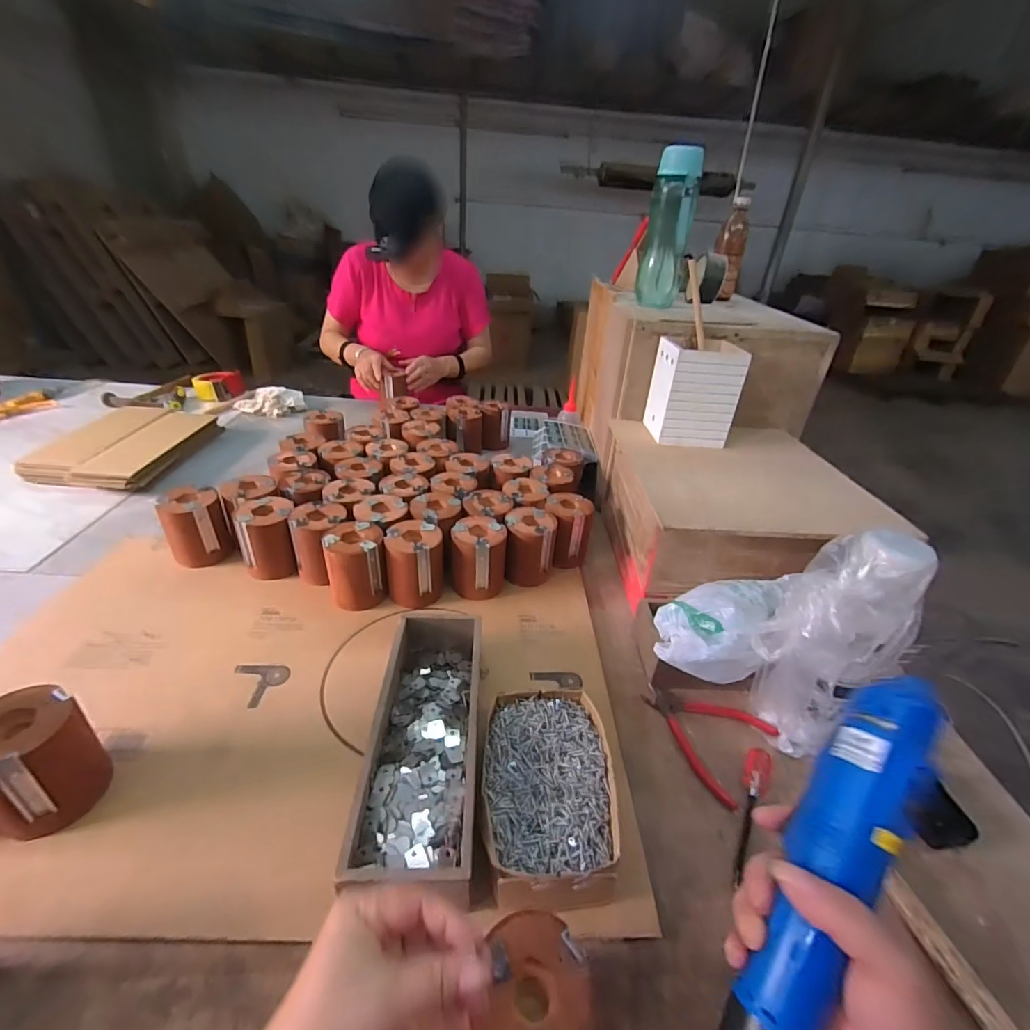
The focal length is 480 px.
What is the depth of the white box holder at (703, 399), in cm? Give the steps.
Edge pixels: (708, 339), (685, 447)
Real size ~ 17.8 cm
Size in pixels = sqrt((708 - 685)**2 + (447 - 339)**2) = 110 px
Distance from the camera = focal length * real size / size in pixels = 480 * 17.8 / 110 = 77.7 cm
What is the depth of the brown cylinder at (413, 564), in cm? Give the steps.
Edge pixels: (411, 519), (417, 609)
Real size ~ 13.0 cm
Size in pixels = sqrt((417 - 411)**2 + (609 - 519)**2) = 90 px
Distance from the camera = focal length * real size / size in pixels = 480 * 13.0 / 90 = 69.3 cm
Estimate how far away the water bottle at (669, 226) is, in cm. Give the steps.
Edge pixels: (685, 144), (653, 308)
Real size ~ 28.2 cm
Size in pixels = sqrt((685 - 653)**2 + (308 - 144)**2) = 167 px
Distance from the camera = focal length * real size / size in pixels = 480 * 28.2 / 167 = 81.1 cm
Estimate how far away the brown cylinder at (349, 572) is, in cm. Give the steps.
Edge pixels: (353, 522), (353, 611)
Real size ~ 12.7 cm
Size in pixels = 611 - 522 = 89 px
Distance from the camera = focal length * real size / size in pixels = 480 * 12.7 / 89 = 68.5 cm
